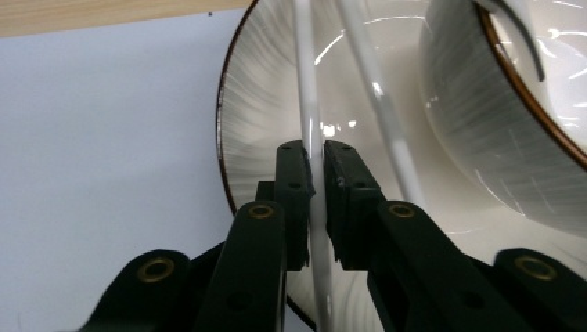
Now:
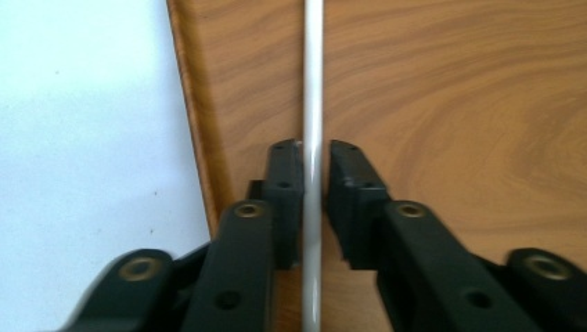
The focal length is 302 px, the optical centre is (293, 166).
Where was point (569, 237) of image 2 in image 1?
out of view
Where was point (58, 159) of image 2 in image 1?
out of view
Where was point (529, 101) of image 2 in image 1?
out of view
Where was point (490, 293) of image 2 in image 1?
on the gripper
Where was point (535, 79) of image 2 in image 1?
out of view
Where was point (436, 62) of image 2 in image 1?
out of view
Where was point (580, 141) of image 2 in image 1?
out of view
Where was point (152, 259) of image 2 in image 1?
on the gripper
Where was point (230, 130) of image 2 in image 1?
out of view
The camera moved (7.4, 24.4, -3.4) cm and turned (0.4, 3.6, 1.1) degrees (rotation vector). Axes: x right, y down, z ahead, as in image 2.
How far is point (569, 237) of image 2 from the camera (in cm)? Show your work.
In image 1: out of view, so can't triangulate
Estimated depth ~ 12.2 cm
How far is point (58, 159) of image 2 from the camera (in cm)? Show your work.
In image 1: out of view, so can't triangulate
Estimated depth ~ 10.5 cm
